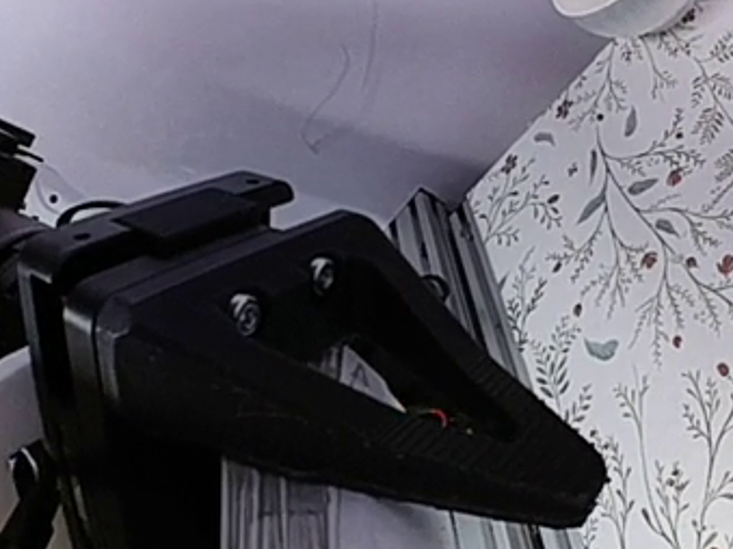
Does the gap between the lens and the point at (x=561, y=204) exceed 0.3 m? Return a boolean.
true
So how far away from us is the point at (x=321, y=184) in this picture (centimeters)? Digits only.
68.8
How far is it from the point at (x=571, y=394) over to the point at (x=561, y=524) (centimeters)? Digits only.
31.6
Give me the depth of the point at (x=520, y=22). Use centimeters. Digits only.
59.1
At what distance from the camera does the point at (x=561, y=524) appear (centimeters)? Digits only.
11.1
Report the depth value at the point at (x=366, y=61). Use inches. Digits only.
24.1
